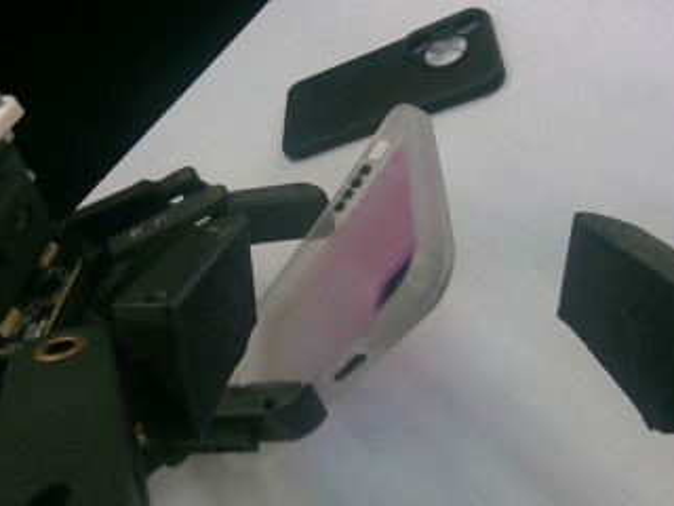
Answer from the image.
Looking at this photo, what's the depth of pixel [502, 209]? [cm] 24.3 cm
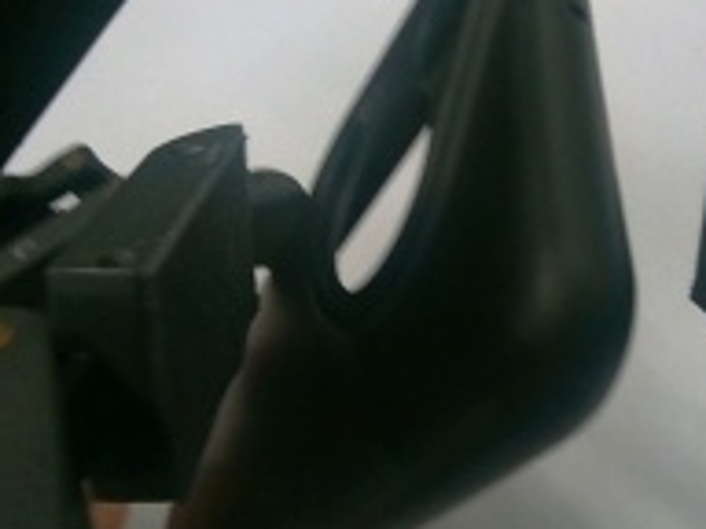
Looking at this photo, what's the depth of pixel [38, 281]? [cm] 17.1 cm
